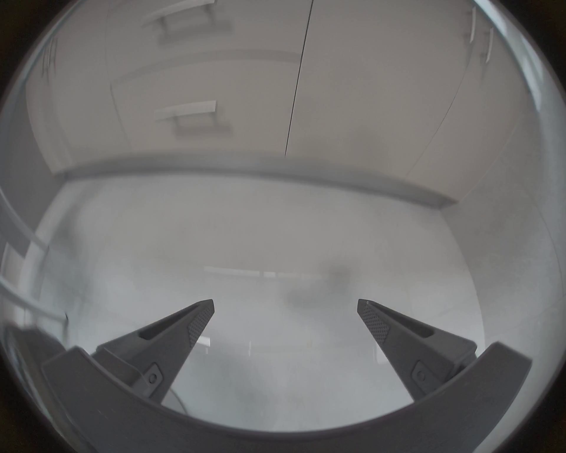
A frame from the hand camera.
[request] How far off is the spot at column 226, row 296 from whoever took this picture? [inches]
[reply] The distance between the lens and the spot at column 226, row 296 is 10.0 inches.
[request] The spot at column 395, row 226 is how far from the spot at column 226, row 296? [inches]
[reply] The spot at column 226, row 296 and the spot at column 395, row 226 are 20.2 inches apart.
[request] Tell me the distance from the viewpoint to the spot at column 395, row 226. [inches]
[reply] The distance between the lens and the spot at column 395, row 226 is 16.7 inches.
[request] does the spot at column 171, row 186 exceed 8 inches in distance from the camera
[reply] Yes
